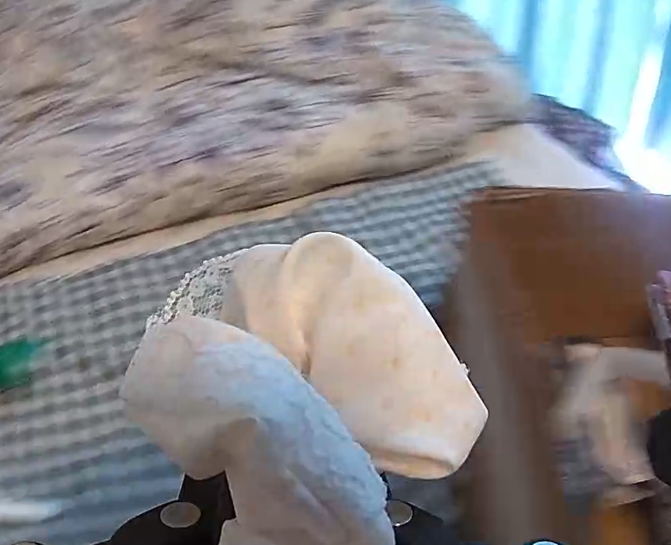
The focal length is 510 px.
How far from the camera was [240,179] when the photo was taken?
1.716 feet

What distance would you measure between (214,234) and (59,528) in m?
0.32

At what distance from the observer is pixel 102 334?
40.6cm

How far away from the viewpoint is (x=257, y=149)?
0.54 m

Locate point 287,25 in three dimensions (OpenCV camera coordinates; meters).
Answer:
(-0.060, -0.352, 0.662)

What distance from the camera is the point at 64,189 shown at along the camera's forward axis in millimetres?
470

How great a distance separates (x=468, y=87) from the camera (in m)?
0.59

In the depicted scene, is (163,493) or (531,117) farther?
(531,117)

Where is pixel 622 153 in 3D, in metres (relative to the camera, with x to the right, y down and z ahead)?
(1.293, -0.533, 1.974)

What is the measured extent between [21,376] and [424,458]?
38.1cm

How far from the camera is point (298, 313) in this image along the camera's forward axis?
87mm

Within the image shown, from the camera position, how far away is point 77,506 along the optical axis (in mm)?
282

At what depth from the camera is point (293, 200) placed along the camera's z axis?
553mm

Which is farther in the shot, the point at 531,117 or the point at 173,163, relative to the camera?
the point at 531,117

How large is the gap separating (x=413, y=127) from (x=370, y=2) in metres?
0.28

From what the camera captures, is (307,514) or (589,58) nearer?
(307,514)

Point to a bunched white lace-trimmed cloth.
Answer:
(300, 384)

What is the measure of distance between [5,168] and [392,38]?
20.95 inches

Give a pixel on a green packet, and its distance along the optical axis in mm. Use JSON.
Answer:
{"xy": [7, 363], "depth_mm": 342}
